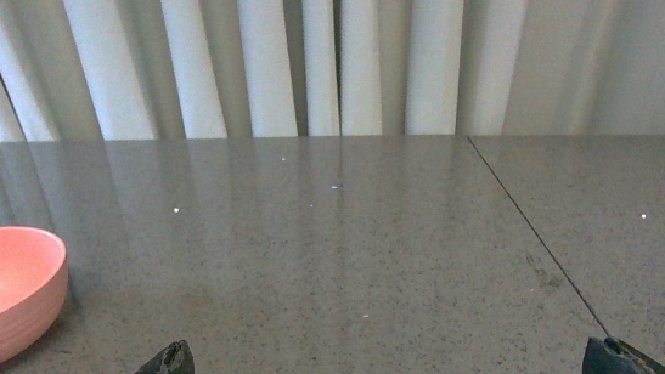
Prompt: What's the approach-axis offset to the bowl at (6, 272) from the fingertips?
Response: It's 23cm.

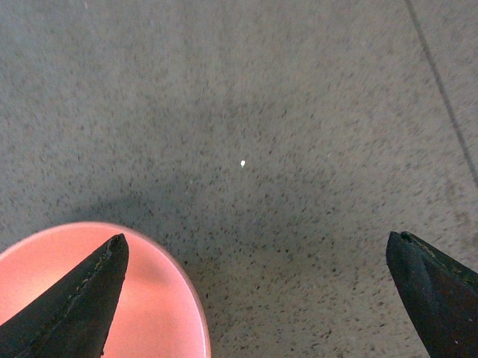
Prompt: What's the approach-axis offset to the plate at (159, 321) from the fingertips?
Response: It's 5cm.

